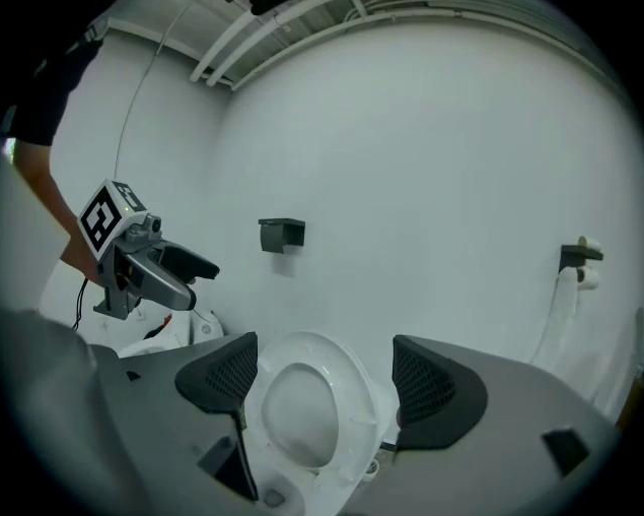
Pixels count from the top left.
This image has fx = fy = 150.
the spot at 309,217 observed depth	24.0 inches
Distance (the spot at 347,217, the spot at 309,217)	6.4 inches
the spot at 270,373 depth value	13.0 inches
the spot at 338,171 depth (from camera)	21.4 inches
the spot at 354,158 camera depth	20.1 inches
